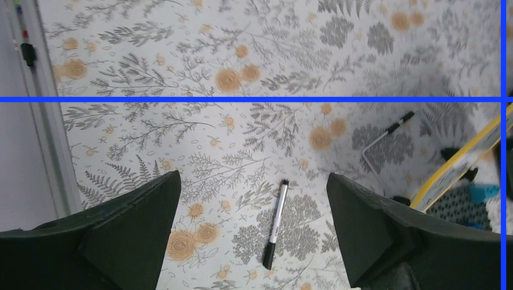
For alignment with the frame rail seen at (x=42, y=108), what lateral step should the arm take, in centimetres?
30.5 cm left
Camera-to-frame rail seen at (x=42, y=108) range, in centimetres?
approx. 36.7 cm
